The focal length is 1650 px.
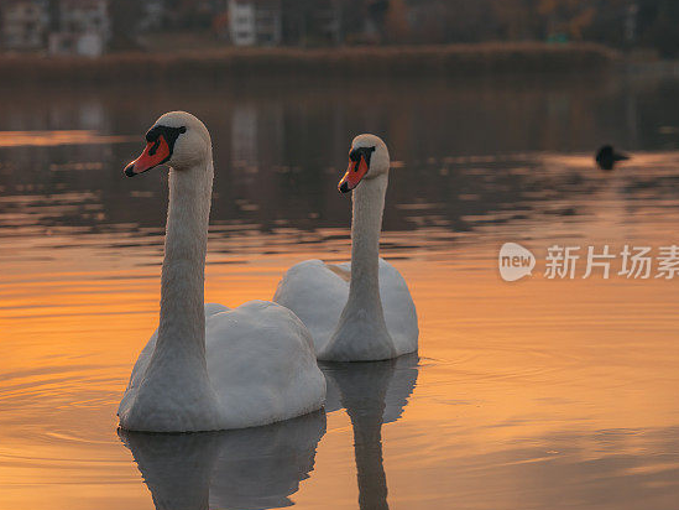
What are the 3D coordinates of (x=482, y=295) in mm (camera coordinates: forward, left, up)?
(15331, -1323, -371)

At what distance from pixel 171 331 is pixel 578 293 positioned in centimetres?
658

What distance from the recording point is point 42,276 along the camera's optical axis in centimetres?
1724

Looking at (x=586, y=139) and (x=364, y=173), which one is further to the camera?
(x=586, y=139)

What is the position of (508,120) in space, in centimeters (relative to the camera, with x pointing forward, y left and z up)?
(5699, -580, 460)

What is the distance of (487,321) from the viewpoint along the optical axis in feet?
45.4

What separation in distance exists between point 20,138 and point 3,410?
4178 centimetres

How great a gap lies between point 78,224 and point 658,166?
51.9ft

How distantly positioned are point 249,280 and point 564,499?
337 inches

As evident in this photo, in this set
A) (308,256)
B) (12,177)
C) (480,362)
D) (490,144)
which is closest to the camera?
(480,362)

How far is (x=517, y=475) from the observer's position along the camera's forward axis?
8904 mm

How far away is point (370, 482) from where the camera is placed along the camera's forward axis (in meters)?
8.94

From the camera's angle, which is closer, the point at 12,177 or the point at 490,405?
the point at 490,405

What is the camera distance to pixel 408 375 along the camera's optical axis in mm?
11953

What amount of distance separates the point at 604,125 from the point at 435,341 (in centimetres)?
4229

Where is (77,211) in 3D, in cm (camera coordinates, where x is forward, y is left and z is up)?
(2629, 419, 70)

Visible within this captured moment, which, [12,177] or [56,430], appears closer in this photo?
[56,430]

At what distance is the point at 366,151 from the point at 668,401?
123 inches

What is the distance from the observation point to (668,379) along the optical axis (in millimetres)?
11534

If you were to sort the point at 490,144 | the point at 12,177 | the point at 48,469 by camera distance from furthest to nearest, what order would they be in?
the point at 490,144 → the point at 12,177 → the point at 48,469

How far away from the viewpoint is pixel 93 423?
10.4 metres

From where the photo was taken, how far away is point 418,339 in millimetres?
13170

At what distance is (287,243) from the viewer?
67.6 ft
